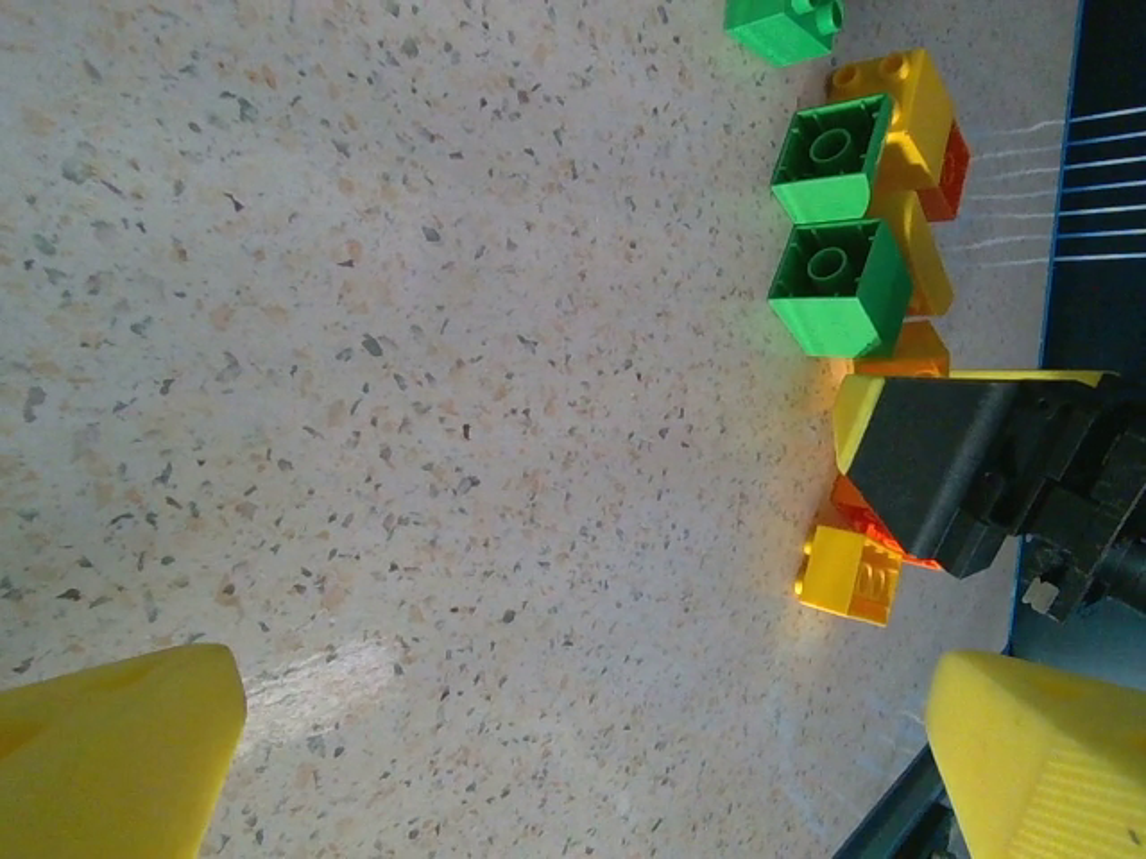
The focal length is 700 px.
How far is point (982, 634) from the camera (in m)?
0.513
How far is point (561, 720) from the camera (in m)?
0.187
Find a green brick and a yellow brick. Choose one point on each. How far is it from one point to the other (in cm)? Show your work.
Green brick: at (842, 287), depth ≈ 22.8 cm
Yellow brick: at (905, 76), depth ≈ 23.3 cm
Offset in the image plane ≈ 7.6 cm
Depth offset = 23.3 - 22.8 = 0.5 cm
Straight-line distance = √(offset in the image plane² + depth offset²) = √(7.6² + 0.5²) = 7.6 cm
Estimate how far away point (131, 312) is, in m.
0.106
